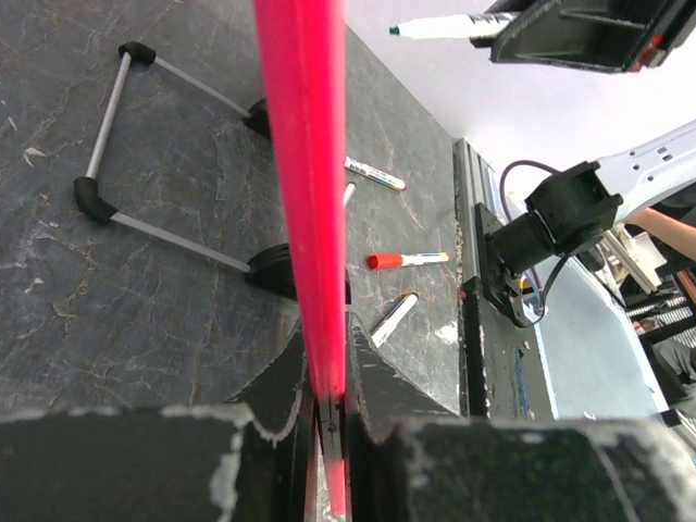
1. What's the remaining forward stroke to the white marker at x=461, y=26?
13.8 cm
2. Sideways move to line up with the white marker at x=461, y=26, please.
5.8 cm to the right
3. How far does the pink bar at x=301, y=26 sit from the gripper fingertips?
11.3 cm
